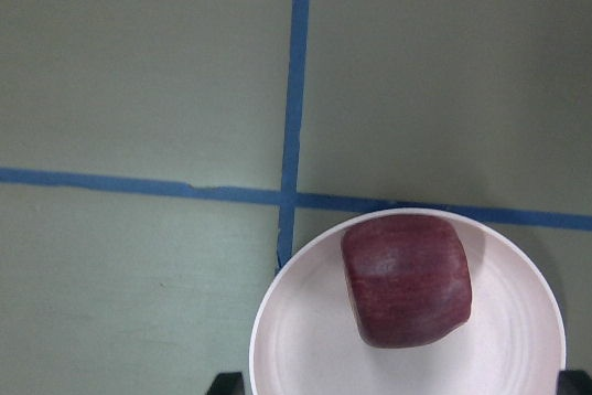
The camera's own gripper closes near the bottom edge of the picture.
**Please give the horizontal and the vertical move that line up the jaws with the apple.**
right: 1 centimeter and up: 1 centimeter

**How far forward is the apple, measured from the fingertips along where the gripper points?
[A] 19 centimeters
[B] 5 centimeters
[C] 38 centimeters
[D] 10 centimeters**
D

